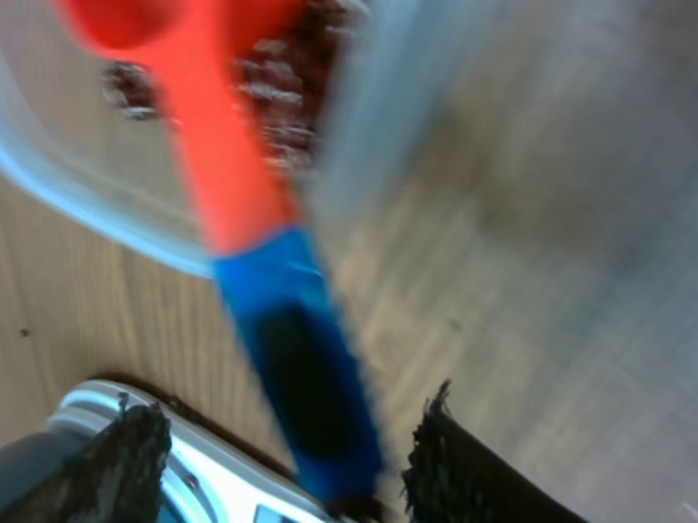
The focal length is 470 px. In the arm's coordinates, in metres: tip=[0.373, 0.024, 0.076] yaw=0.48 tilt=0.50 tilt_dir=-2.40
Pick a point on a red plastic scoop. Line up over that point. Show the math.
Red plastic scoop: at (185, 37)
Spot straight below the gripper: (415, 244)
Offset right in the picture ≈ -0.031 m
Offset up in the picture ≈ 0.069 m
Picture right, in the arm's axes = (cos(yaw), sin(yaw)) = (cos(0.48), sin(0.48)) = (0.887, 0.462)
Picture up, in the arm's axes = (-sin(yaw), cos(yaw)) = (-0.462, 0.887)
Move = offset right × picture right + offset up × picture up = -0.031 × (0.887, 0.462) + 0.069 × (-0.462, 0.887) = (-0.059, 0.047) m
Target = tip + move = (0.373, 0.024) + (-0.059, 0.047) = (0.314, 0.071) m
Length of the move = √((-0.059)² + 0.047²) = 0.075 m
Lined up already (within 0.02 m)? 0.075 ≥ 0.02, so no
